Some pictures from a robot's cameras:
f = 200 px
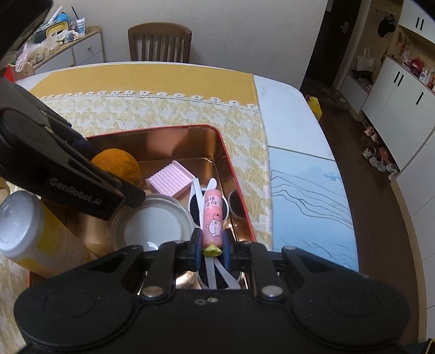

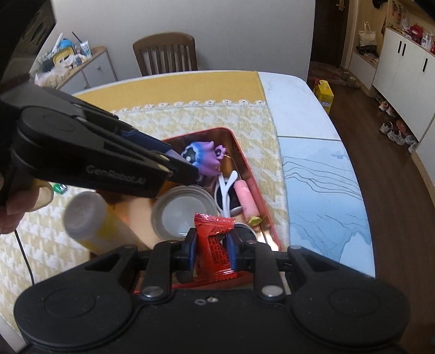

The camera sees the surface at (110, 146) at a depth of 89 millimeters.
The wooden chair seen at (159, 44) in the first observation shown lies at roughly 916 millimeters from the camera.
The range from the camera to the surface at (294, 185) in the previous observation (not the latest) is 260 millimeters.
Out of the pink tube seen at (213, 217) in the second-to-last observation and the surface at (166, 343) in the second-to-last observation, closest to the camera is the surface at (166, 343) in the second-to-last observation.
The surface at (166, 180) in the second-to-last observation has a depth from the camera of 222 millimeters.
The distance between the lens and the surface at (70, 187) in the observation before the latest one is 80 millimeters.
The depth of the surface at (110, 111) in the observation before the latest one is 315 millimeters.
